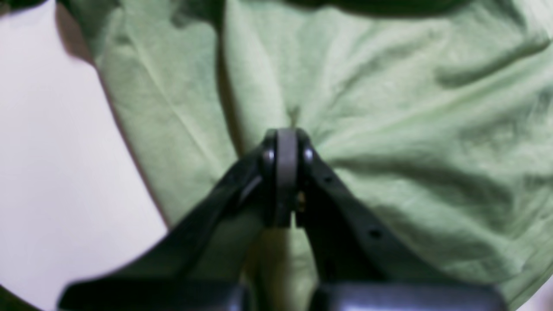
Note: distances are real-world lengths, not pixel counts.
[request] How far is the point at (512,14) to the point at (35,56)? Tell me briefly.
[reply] Around 31.3 centimeters.
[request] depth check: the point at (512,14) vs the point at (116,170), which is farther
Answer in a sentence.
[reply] The point at (512,14) is further away.
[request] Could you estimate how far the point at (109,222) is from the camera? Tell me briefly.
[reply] 12.0 centimeters from the camera.
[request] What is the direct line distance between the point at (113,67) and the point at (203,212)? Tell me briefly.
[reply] About 11.9 centimeters apart.
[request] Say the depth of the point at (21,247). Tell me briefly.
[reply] Estimated at 11.1 centimeters.
